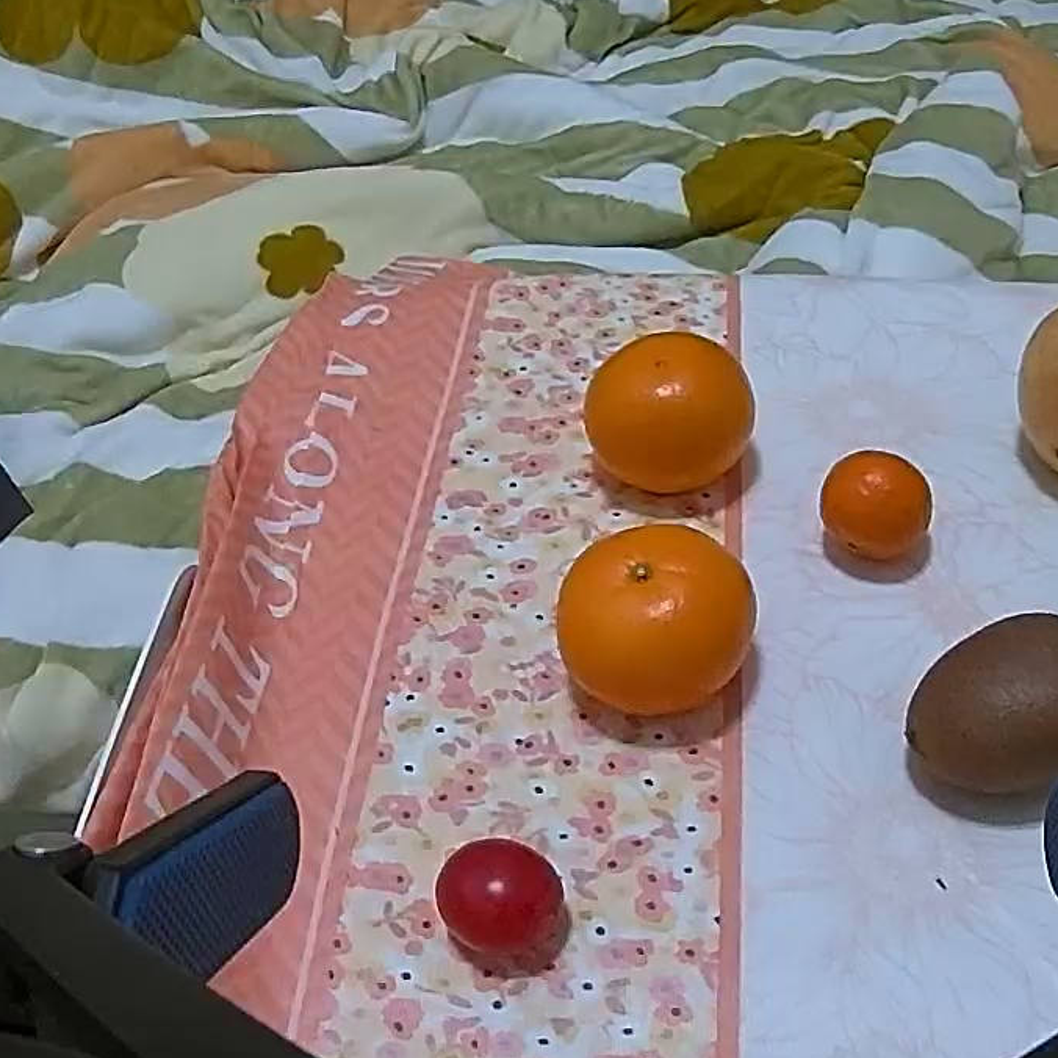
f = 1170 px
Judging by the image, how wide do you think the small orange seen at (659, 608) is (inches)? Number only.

2.2

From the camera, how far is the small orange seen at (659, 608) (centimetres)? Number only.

32.5

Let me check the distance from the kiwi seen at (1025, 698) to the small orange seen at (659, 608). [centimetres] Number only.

10.4

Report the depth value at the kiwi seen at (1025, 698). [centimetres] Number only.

30.5

